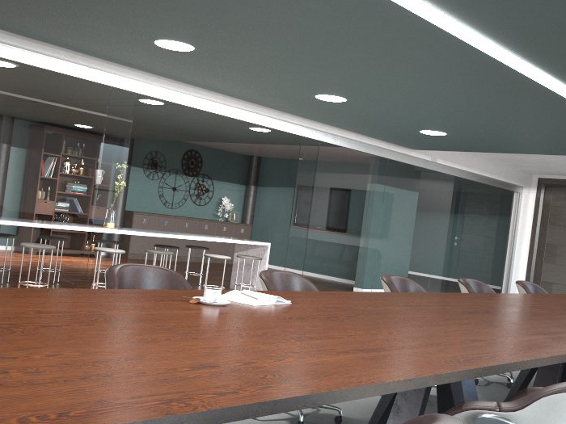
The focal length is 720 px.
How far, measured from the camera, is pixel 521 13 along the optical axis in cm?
299

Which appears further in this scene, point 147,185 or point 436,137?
point 147,185

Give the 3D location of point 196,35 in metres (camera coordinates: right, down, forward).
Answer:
(-0.50, -1.01, 4.10)

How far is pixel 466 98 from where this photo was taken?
4959mm

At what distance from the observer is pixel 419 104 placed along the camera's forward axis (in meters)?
5.40

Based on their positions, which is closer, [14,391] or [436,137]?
[14,391]

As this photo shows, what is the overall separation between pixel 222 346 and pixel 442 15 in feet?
6.27

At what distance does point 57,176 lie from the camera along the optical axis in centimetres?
512

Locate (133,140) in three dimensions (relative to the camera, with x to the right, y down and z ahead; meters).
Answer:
(-2.58, -1.25, 12.38)

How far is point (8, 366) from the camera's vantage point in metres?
1.41

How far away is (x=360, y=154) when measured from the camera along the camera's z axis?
25.7 ft

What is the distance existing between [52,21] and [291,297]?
225 cm

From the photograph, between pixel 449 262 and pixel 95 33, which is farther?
pixel 449 262

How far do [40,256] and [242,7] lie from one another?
8.55 feet

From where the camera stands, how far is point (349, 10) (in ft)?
10.7

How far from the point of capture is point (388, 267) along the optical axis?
845 centimetres

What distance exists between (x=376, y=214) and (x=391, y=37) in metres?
4.66

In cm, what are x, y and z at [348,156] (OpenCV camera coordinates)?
(69, -60, 766)

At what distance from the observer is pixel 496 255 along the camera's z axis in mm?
10538

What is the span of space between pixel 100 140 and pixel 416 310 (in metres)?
2.97

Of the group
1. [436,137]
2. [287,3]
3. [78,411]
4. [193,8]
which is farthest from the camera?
[436,137]

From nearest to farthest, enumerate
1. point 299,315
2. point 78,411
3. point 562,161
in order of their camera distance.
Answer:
1. point 78,411
2. point 299,315
3. point 562,161

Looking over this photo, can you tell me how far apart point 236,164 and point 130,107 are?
356 inches
